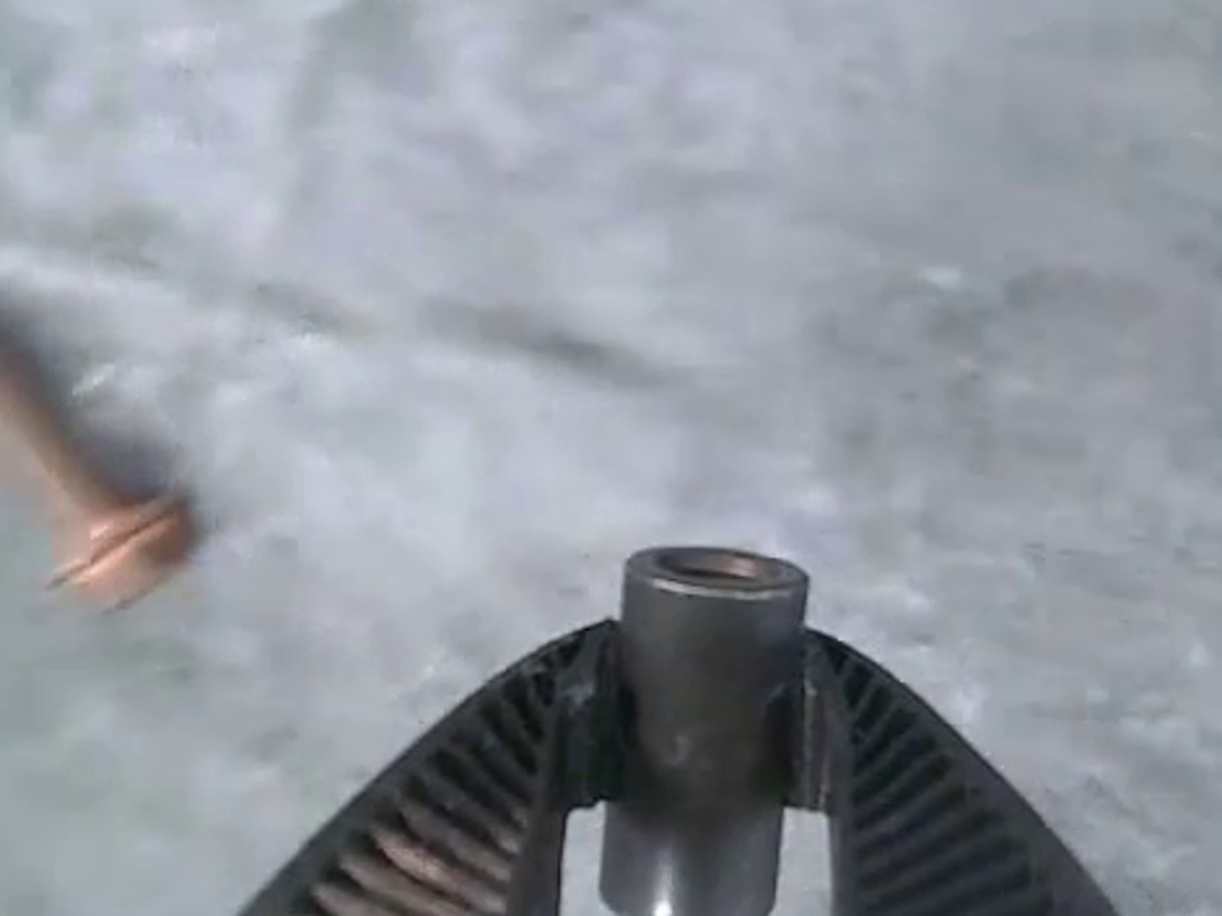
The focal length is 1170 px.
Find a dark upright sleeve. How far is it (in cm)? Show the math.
Pixel: (696, 748)
Opposite edges: (608, 735), (789, 751)
Size in pixels = sqrt((789 - 608)**2 + (751 - 735)**2) = 182 px
Real size ~ 1.9 cm
Distance from the camera = focal length * real size / size in pixels = 1170 * 1.9 / 182 = 12.2 cm
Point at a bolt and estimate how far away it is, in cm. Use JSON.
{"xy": [32, 445], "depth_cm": 17.4}
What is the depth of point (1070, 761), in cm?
18.5
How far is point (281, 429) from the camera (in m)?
0.174
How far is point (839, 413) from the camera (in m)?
0.168
